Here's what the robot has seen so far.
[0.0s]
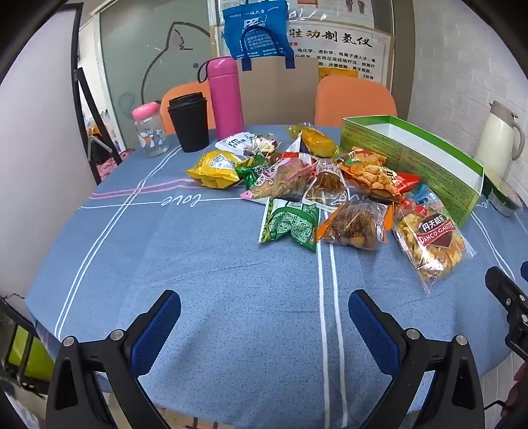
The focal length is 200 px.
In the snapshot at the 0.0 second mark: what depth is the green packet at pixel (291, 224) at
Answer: 0.192 m
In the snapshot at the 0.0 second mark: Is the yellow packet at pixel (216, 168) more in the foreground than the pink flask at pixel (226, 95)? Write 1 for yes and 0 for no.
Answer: 1
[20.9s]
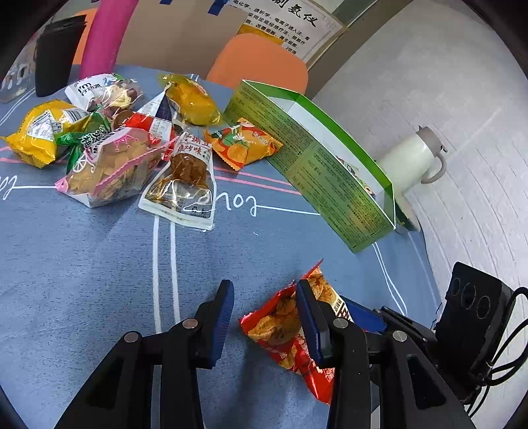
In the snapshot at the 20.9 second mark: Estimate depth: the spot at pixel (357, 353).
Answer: 0.057 m
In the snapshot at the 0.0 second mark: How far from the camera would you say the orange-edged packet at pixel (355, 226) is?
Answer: 0.176 m
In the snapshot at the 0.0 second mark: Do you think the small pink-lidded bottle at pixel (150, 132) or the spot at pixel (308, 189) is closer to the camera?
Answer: the spot at pixel (308, 189)
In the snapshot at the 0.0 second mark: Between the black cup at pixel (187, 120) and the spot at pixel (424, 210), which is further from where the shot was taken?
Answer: the black cup at pixel (187, 120)
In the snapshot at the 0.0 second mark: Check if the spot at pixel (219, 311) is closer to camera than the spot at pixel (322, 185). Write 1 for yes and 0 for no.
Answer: 1
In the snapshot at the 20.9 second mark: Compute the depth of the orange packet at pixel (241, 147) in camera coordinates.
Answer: 0.200 m
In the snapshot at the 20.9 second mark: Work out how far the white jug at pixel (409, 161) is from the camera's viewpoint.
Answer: 0.440 m
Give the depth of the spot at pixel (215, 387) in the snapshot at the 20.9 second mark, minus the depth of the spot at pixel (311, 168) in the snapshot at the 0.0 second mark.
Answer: -0.135 m
